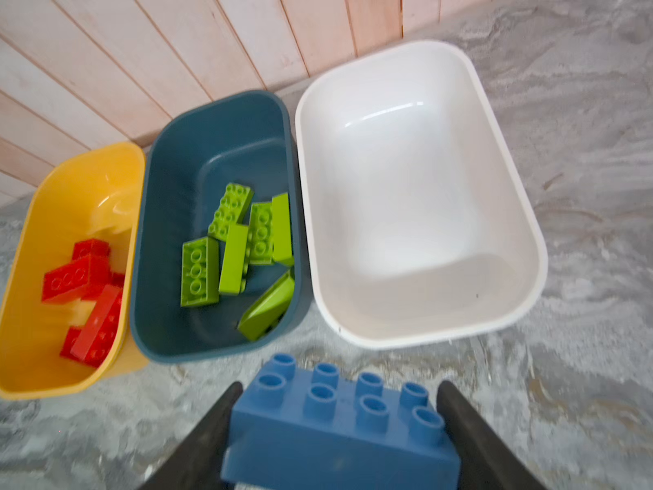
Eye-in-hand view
The true width of the white tub is seventeen centimetres.
Between the white tub and the dark teal container, the nearer to the camera turns out to be the white tub.
A ruler laid along the white tub would read about twenty-five centimetres.
